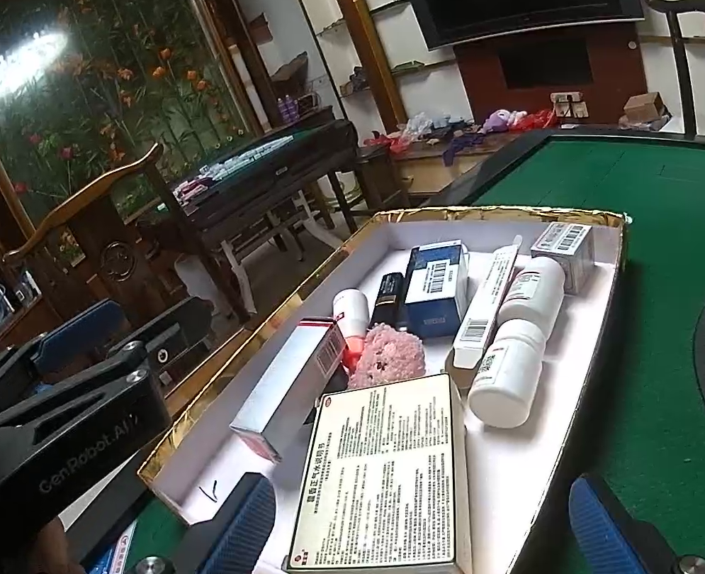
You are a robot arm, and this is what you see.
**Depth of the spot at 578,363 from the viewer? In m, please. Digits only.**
0.230

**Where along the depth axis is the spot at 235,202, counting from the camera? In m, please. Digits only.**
1.582

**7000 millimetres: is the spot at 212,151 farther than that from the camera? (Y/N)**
N

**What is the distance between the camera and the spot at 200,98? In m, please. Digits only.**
2.909

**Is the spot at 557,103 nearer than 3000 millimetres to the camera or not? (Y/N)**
Y

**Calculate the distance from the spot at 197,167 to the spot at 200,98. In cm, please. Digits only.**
53.3

